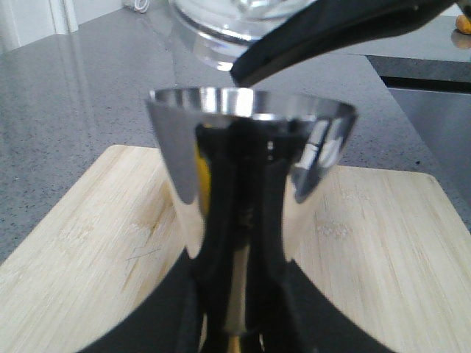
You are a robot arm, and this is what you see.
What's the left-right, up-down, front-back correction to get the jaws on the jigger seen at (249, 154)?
Approximately 0.002 m right, 0.052 m up and 0.040 m back.
